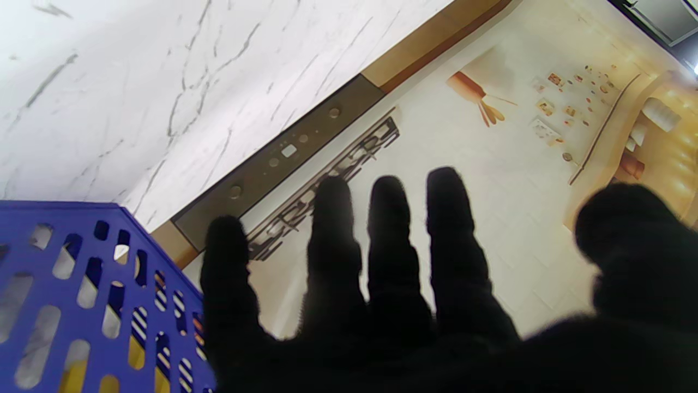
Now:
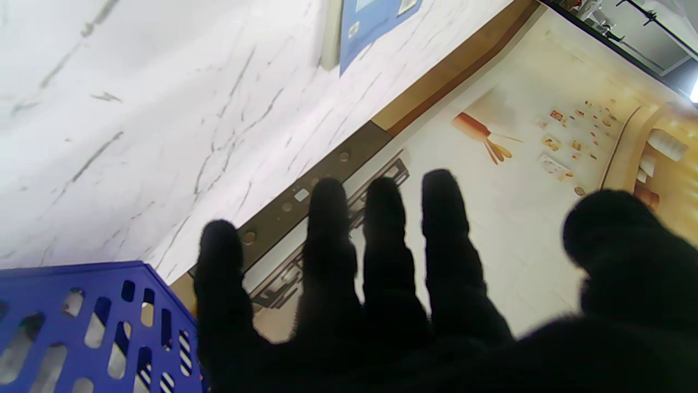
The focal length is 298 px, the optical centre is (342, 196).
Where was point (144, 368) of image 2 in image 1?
[116, 300]
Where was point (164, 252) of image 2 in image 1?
[141, 197]
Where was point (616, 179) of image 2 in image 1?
[605, 147]
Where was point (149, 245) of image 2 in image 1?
[123, 187]
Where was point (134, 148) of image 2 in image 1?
[94, 76]
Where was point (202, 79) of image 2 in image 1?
[164, 2]
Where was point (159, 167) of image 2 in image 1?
[125, 102]
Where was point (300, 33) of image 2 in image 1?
out of view
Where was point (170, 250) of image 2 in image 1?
[147, 196]
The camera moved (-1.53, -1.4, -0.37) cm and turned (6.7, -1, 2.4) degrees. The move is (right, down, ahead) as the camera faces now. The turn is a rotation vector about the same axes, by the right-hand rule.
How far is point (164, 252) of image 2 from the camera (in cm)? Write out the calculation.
In image 1: (141, 197)
Lens distortion: small
Corrected for the turn = (141, 197) rotated by (-6.7, 1, -2.4) degrees = (148, 240)
Parallax in x = 148 − 164 = -16 px
Pixels from centre = 148 − 342 = -194 px
Depth = (focal length × move right − pixels from centre × move ahead) / parallax = (298 × (-1.53) − (-194) × (-0.37)) / (-16) = (-455.94 − 71.78) / (-16) = -527.72 / (-16) = 33.0 cm
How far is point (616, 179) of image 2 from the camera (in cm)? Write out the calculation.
In image 1: (605, 147)
Lens distortion: small
Corrected for the turn = (605, 147) rotated by (-6.7, 1, -2.4) degrees = (609, 171)
Parallax in y = 171 − 179 = -8 px, too small to triangulate
Depth ≈ 49.9 cm
